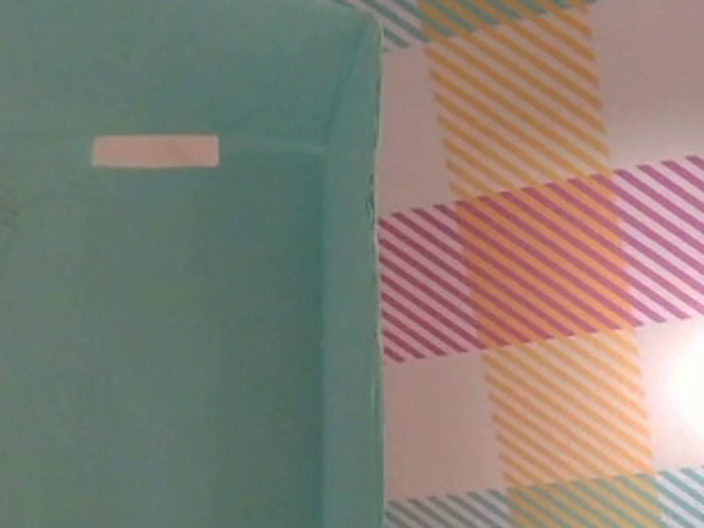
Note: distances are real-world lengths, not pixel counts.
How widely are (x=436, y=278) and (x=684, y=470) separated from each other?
0.596 ft

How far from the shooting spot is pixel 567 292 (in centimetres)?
50.2

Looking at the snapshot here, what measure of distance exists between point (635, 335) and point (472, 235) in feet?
0.352

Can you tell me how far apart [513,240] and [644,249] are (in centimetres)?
7.1

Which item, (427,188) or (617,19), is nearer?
(617,19)

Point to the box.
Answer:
[7, 441]

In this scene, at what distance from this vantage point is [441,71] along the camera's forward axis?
498mm

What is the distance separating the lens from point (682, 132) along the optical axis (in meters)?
0.476

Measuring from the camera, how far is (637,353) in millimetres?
498

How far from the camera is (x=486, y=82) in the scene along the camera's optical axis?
1.622ft

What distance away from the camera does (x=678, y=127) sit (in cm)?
47.7

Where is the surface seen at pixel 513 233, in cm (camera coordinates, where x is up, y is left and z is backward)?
(1.6, -9.1, -50.3)

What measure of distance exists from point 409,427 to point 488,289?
0.320ft

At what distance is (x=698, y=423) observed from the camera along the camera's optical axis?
0.497 metres

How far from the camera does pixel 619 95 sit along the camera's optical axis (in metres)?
0.481

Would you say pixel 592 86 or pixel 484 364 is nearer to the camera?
pixel 592 86

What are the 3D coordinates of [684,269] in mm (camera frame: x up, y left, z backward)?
(-3, -182, -486)
